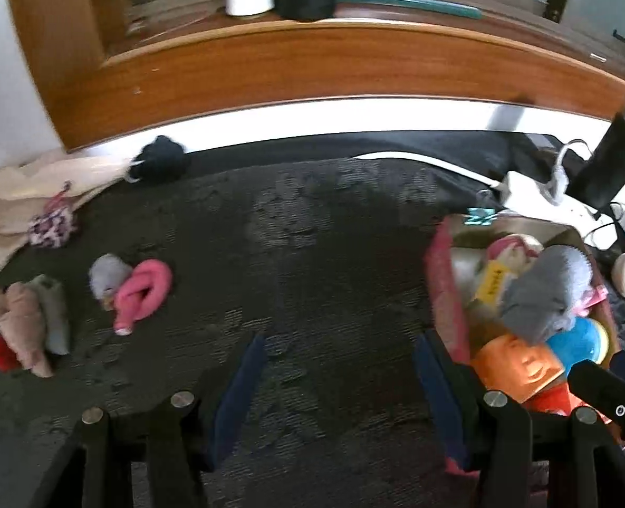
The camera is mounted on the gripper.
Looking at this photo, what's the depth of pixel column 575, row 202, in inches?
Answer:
From the viewpoint of this photo, pixel column 575, row 202 is 12.6 in away.
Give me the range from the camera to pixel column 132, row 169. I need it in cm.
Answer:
The depth of pixel column 132, row 169 is 35.3 cm.
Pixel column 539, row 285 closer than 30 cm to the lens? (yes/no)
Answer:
Yes
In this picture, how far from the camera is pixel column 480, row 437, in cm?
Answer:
Measured from the camera, pixel column 480, row 437 is 6.2 cm away.
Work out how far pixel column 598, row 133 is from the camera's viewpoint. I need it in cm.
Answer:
Pixel column 598, row 133 lies at roughly 45.3 cm from the camera.
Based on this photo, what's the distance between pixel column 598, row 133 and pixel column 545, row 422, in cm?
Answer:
Straight-line distance, pixel column 598, row 133 to pixel column 545, row 422: 73.5 cm.
